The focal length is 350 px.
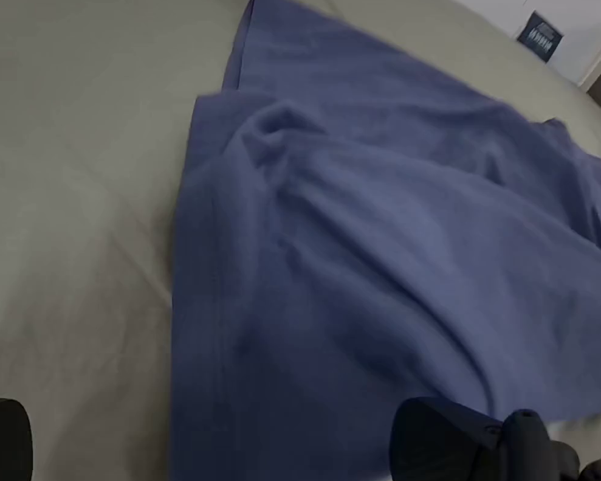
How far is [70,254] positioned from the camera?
99mm

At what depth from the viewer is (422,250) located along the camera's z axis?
157 millimetres

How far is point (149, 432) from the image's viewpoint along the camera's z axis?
85mm

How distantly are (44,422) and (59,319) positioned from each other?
3.4 centimetres

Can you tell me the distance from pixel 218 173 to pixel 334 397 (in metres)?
0.096

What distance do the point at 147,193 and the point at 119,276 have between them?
36mm

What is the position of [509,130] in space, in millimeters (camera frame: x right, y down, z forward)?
(181, -88, 255)

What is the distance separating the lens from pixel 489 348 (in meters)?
0.145

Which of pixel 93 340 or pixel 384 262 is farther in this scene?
pixel 384 262

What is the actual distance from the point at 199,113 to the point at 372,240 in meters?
0.097

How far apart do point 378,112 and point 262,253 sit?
12.5cm

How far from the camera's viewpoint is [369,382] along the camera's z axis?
0.121m

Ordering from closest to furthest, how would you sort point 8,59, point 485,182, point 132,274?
point 132,274, point 8,59, point 485,182

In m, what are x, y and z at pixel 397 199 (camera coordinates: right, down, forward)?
(0.048, -0.020, 0.166)

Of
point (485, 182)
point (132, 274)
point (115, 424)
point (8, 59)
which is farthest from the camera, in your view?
point (485, 182)

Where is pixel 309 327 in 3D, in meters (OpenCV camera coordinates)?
(0.004, 0.031, 0.121)

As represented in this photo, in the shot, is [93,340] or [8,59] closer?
[93,340]

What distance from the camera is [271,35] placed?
21.0cm

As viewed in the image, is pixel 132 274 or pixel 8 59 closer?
pixel 132 274

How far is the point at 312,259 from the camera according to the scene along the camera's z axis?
134 millimetres

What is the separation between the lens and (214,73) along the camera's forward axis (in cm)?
17.0

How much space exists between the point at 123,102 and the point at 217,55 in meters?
0.070

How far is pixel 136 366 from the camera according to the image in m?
0.092
